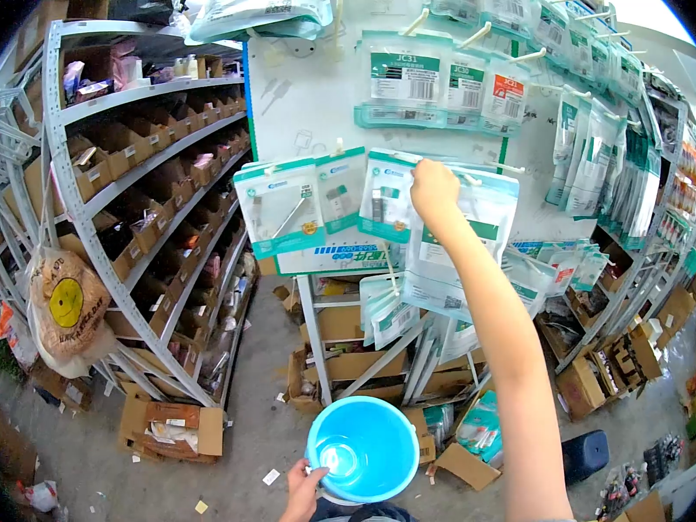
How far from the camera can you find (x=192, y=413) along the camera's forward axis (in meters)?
1.128

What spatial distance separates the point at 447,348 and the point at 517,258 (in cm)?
26.2

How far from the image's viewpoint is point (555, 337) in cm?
153.2

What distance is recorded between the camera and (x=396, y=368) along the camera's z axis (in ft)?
3.401

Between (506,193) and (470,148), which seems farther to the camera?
(470,148)

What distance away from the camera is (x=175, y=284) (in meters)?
1.026

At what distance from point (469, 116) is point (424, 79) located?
107 mm

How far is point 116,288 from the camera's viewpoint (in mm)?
620

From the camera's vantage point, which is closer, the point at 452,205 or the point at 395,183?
the point at 452,205

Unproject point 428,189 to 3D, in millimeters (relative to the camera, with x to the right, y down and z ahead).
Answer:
(98, -88, 309)

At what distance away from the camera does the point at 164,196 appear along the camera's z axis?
3.132ft

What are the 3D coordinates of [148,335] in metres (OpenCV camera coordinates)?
(-0.744, 0.266, 0.763)

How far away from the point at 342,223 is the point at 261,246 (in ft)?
0.471

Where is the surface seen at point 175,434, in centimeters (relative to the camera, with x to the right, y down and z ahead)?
(-100.5, 98.6, 105.3)

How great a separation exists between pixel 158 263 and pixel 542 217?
1329 millimetres

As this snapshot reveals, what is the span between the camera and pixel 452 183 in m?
0.315

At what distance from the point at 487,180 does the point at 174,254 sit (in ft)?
4.065

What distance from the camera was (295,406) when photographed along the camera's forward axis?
56.29 inches

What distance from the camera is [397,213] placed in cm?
42.4

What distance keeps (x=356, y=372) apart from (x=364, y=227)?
0.725m
